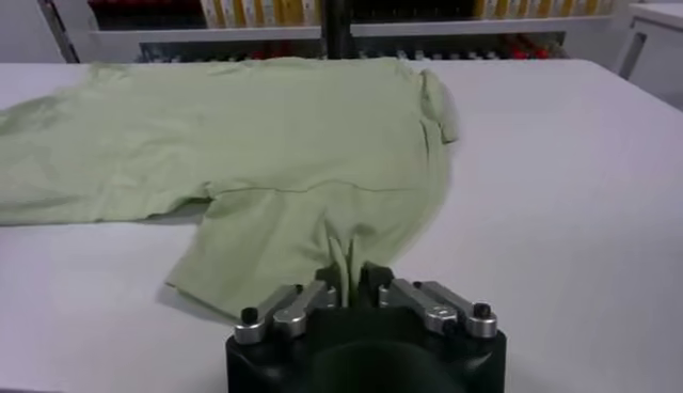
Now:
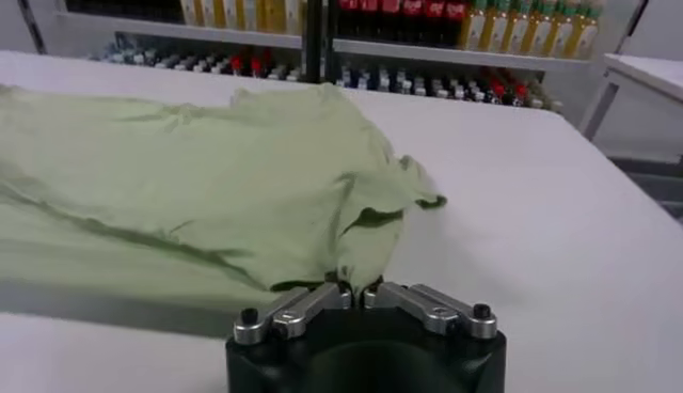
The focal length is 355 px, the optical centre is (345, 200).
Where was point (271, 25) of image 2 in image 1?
[289, 18]
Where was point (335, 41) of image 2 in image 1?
[352, 26]
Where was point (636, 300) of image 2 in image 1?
out of view
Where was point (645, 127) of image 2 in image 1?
[678, 80]
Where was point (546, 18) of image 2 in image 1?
out of view
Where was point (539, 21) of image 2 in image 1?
out of view
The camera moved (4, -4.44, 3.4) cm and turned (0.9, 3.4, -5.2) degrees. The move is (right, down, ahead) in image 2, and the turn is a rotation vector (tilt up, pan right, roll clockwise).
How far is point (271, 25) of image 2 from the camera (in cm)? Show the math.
Match in image 1: (289, 18)
Lens distortion: small
Without the rotation = (289, 18) rotated by (-0.9, -3.4, 5.2) degrees = (284, 18)
Shift in x = 284 - 271 = 13 px
Pixels from centre = 284 - 345 = -61 px
Depth = (focal length · move right - pixels from centre · move ahead) / shift = (355 · 4 - (-61) · 3.4) / 13 = (1420 - (-207.4)) / 13 = 1627.4 / 13 = 125.2 cm
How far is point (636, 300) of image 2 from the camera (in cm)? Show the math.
Match in image 1: out of view, so can't triangulate
Estimated depth ≈ 27.6 cm
